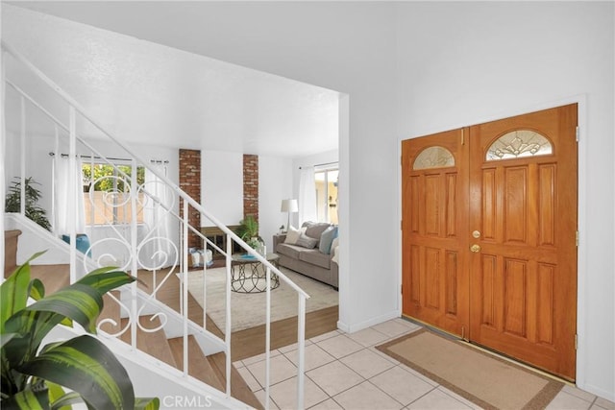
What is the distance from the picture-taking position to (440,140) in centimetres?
290

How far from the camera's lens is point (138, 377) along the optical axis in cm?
134

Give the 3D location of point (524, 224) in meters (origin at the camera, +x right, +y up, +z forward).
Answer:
(1.70, -0.15, 2.36)

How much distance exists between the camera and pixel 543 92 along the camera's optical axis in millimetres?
2232

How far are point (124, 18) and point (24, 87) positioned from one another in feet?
5.91

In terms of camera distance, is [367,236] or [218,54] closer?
[218,54]

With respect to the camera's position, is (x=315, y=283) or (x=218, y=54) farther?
(x=315, y=283)

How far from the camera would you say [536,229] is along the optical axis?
2.28 metres

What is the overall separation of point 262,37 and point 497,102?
2020 millimetres

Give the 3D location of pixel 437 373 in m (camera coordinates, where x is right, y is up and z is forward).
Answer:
(0.97, -1.26, 2.23)

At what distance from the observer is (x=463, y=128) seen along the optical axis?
273 centimetres

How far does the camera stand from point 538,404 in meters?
1.90

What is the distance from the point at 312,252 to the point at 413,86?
9.58 ft

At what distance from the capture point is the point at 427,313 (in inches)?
120

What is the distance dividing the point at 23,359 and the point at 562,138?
2.94 m

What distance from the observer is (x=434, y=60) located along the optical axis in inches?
116

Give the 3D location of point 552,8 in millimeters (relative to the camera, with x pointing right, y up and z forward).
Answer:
(1779, 1433, 2180)

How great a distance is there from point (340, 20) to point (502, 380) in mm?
3284

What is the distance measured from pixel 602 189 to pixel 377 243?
176 centimetres

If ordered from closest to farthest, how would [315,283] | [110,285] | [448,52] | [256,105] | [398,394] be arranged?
[110,285] → [398,394] → [448,52] → [256,105] → [315,283]

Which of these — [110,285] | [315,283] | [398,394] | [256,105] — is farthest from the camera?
[315,283]

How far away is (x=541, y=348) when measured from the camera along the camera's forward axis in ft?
7.41
